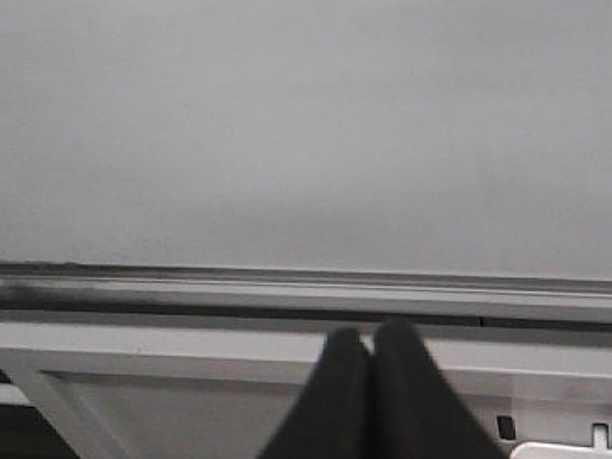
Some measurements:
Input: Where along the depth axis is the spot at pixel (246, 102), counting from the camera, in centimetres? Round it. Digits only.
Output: 24
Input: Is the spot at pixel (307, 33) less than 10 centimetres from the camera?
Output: No
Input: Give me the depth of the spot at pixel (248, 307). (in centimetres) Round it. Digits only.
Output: 32
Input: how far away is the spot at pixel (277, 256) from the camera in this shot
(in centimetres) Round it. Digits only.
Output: 30
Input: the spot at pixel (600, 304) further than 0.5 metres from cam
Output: No
